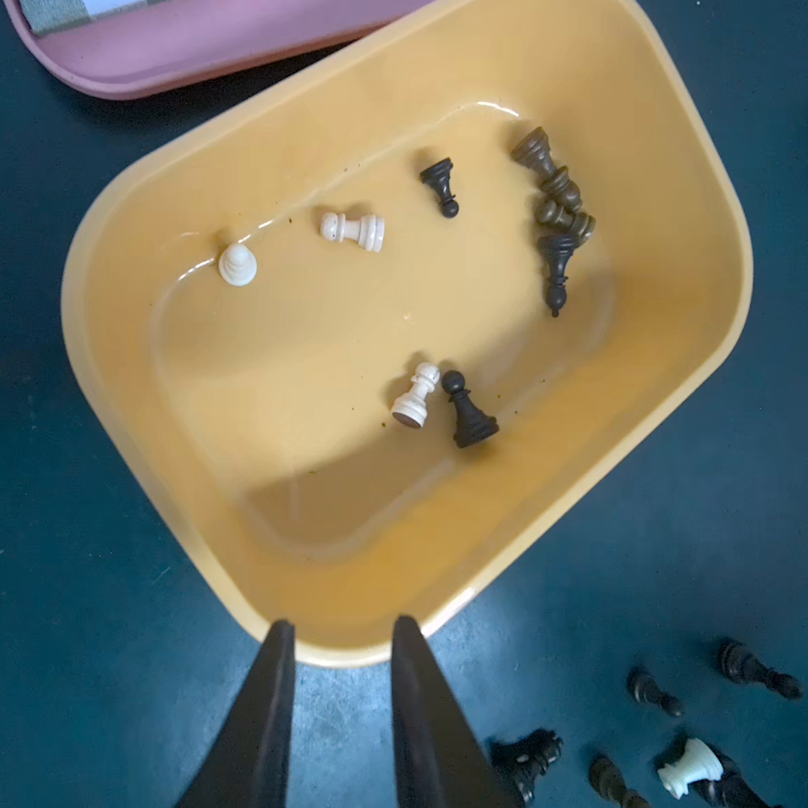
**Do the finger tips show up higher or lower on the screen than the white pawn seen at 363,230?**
Lower.

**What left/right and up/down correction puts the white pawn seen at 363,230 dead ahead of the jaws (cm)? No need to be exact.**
1 to the right, then 6 up

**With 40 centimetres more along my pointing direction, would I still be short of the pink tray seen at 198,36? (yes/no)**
No.

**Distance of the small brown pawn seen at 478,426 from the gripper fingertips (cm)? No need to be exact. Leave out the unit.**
13

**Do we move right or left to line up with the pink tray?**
left

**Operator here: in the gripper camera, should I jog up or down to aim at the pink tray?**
up

